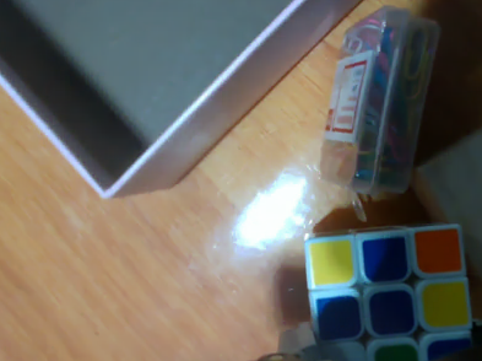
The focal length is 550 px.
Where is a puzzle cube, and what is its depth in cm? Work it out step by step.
Location: (388, 306)
Edge pixels: (363, 313), (414, 307)
Size in the image = √((414 - 363)² + (313 - 307)²) = 51 px
Physical size ≈ 1.5 cm
Depth = focal length × physical size / size in the image = 550 × 1.5 / 51 = 16.2 cm
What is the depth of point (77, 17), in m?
0.27
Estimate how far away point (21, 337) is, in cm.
27.9
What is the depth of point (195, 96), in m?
0.26
